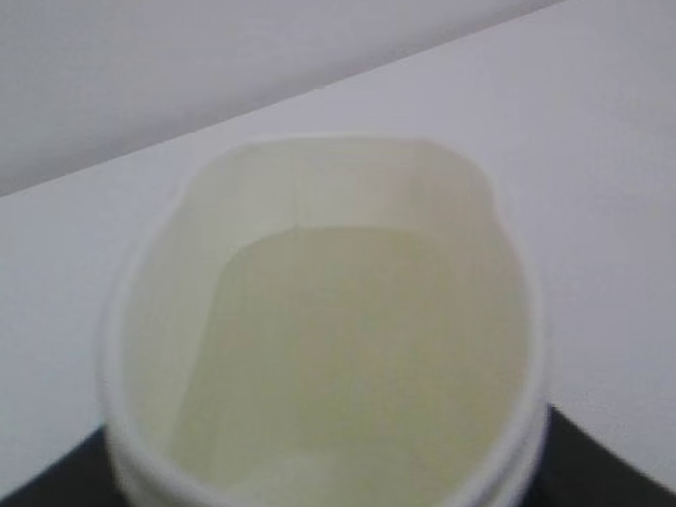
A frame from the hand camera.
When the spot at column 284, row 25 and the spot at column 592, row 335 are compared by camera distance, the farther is the spot at column 284, row 25.
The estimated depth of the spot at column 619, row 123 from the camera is 15.3 inches.
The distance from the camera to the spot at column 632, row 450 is 8.0 inches.
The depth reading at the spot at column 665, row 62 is 18.5 inches.
